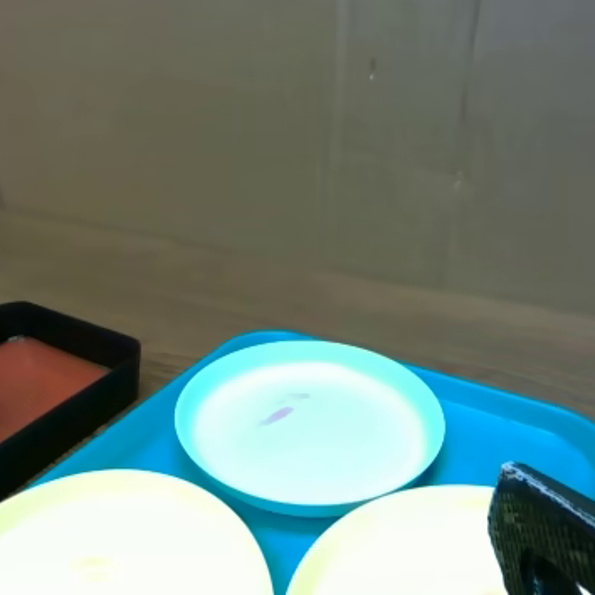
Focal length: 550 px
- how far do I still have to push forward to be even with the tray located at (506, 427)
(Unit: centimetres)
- approx. 24.0 centimetres
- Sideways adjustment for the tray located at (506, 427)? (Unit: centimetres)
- right: 19.7 centimetres
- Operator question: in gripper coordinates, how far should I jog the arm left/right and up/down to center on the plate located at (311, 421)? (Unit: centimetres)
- right: 6.0 centimetres, then down: 18.2 centimetres
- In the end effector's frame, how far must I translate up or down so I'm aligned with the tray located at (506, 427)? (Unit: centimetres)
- down: 17.7 centimetres
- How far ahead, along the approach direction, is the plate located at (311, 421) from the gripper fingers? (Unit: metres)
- approx. 0.253 metres
